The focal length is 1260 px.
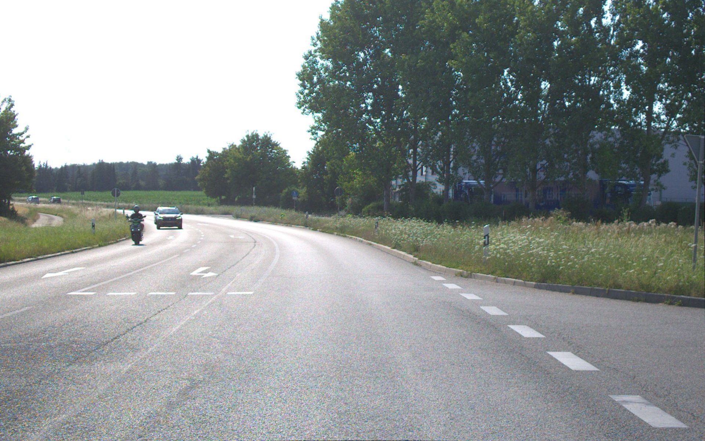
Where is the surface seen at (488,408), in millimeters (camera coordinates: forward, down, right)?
(9787, 1482, 1076)

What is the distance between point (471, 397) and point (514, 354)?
295cm

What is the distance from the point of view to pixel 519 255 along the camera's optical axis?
2621 centimetres

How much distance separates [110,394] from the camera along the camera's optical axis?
34.2 ft

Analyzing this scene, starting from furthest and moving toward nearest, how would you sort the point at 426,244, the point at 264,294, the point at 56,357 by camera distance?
the point at 426,244 > the point at 264,294 > the point at 56,357

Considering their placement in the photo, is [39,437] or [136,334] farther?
[136,334]

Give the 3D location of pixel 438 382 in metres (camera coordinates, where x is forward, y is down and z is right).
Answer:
(11.14, 1.46, 0.78)

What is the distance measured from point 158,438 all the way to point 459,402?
2.64 metres

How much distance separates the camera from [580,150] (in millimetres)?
79719

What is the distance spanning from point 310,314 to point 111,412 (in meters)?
8.78

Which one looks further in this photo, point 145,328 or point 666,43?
point 666,43

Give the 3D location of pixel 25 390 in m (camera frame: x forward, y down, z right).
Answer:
(10.59, 1.45, -2.73)

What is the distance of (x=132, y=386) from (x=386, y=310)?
27.4 feet

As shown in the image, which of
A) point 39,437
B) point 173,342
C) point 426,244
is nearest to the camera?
point 39,437

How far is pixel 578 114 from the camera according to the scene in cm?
7992

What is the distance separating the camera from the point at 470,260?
30.0m

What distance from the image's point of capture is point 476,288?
24192mm

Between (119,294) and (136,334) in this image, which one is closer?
(136,334)

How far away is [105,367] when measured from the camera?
1215 cm

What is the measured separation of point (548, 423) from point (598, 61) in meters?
70.3

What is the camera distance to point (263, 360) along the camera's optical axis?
12672 mm

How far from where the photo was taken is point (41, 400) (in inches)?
397

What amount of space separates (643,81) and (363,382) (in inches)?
2459
